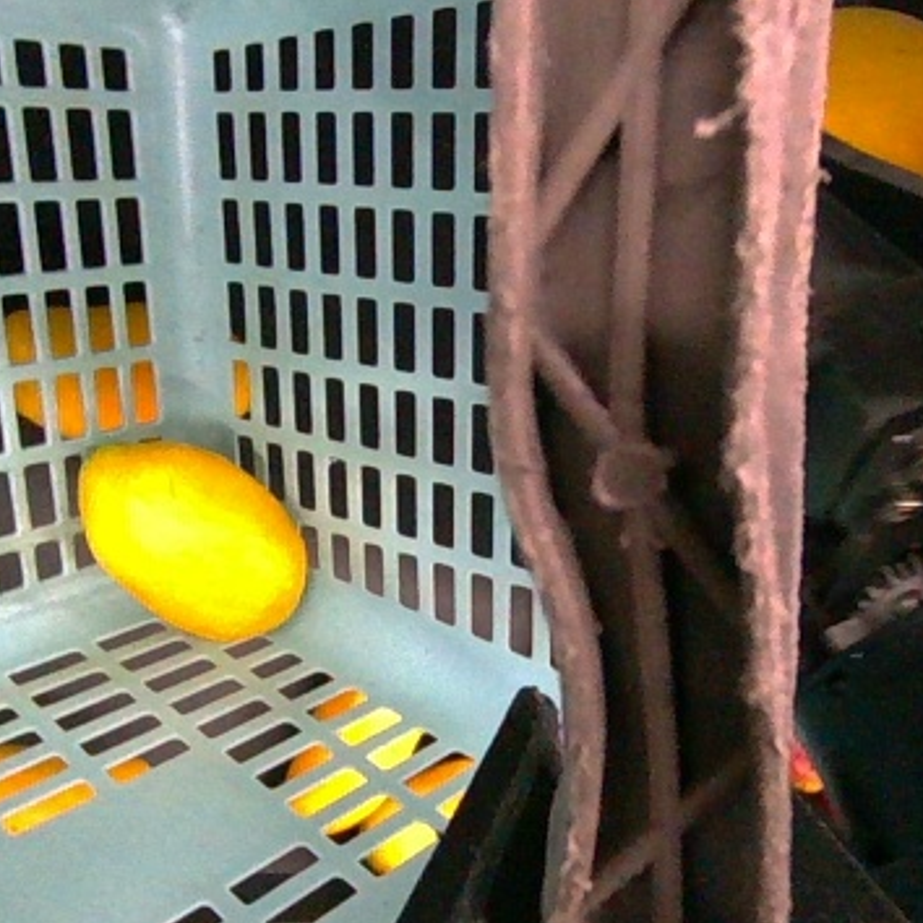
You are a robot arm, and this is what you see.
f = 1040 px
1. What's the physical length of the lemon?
7.9 centimeters
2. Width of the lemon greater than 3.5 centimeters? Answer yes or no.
yes
